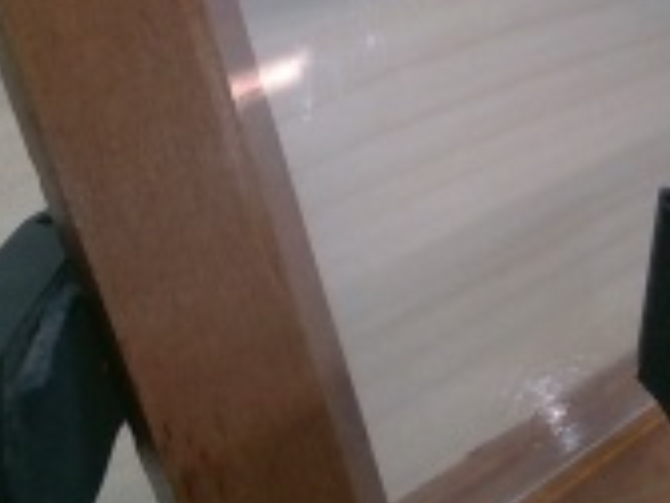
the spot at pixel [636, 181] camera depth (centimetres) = 21.5
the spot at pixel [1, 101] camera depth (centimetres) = 16.7
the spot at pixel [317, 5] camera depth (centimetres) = 20.6
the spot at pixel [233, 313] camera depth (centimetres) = 8.4
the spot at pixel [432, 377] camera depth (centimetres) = 17.2
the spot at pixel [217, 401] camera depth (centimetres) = 8.3
